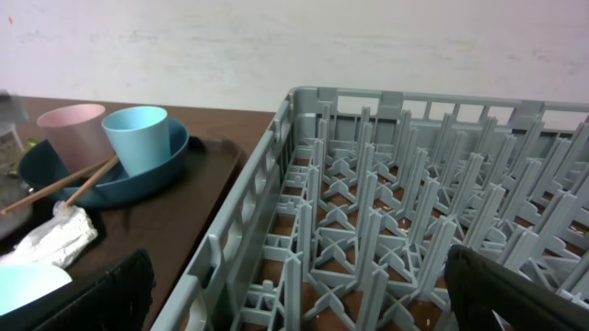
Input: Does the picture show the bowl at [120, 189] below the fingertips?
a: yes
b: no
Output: b
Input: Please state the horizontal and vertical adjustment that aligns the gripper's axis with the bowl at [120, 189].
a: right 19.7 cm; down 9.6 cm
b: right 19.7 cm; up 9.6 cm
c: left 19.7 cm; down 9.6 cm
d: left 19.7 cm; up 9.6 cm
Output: c
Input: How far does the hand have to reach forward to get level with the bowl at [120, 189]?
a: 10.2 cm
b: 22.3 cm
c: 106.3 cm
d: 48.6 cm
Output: b
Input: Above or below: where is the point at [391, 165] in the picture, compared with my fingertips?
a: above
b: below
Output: a
